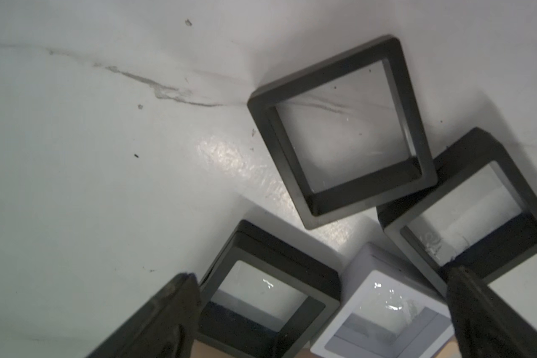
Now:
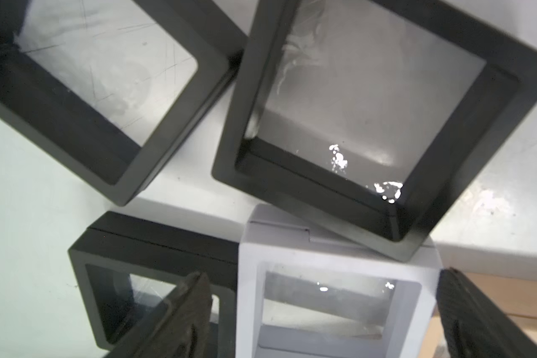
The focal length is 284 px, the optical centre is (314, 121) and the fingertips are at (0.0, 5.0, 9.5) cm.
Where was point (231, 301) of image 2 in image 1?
[333, 308]
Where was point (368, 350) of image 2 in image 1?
[387, 350]
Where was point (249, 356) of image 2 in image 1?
[327, 339]
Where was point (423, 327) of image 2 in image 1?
[442, 343]
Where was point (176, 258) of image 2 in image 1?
[302, 273]
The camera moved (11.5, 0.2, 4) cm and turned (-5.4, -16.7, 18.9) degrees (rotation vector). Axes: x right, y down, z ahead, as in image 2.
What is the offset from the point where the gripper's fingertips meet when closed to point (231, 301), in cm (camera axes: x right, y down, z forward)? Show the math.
Same point in image 1: (333, 308)
Lens distortion: small
With the camera's turn undone = (333, 308) rotated by (5.4, 16.7, -18.9) degrees = (475, 257)
Shift in x = 475 − 231 = 244 px
Pixels from centre = 475 − 314 = 161 px
Depth = (focal length × move right − pixels from centre × move ahead) / shift = (284 × 11.5 − 161 × 4) / 244 = (3266 − 644) / 244 = 2622 / 244 = 10.7 cm
Right of the camera ≈ -3.2 cm
Down from the camera ≈ 6.3 cm
From the fingertips = (right, down, depth) − fingertips = (-3.2, 6.3, 10.7) − (0.0, 5.0, 9.5) = (-3.2, 1.3, 1.2) cm
Is that point where the fingertips would close? maybe
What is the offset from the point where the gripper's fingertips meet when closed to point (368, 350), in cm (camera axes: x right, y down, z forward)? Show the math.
Same point in image 1: (387, 350)
Lens distortion: small
With the camera's turn undone = (387, 350) rotated by (5.4, 16.7, -18.9) degrees = (553, 290)
Shift in x = 553 − 368 = 185 px
Pixels from centre = 553 − 314 = 239 px
Depth = (focal length × move right − pixels from centre × move ahead) / shift = (284 × 11.5 − 239 × 4) / 185 = (3266 − 956) / 185 = 2310 / 185 = 12.5 cm
Right of the camera ≈ 2.4 cm
Down from the camera ≈ 9.5 cm
From the fingertips = (right, down, depth) − fingertips = (2.4, 9.5, 12.5) − (0.0, 5.0, 9.5) = (2.4, 4.5, 3.0) cm
Is that point where the fingertips would close? no
